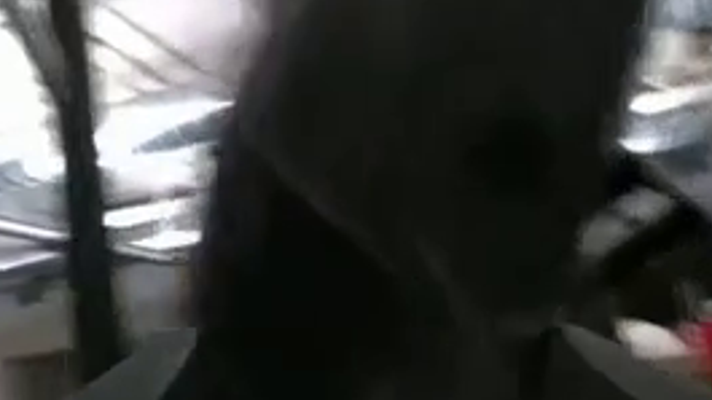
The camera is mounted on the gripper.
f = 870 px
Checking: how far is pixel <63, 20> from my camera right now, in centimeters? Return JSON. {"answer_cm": 72.5}
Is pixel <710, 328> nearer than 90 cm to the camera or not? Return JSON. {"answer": false}
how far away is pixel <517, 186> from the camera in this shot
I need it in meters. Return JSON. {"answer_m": 0.124}
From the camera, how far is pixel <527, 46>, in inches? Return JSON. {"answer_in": 4.7}
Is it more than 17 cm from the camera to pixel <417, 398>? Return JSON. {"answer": false}
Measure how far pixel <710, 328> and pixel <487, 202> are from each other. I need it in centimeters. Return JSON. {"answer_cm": 233.8}
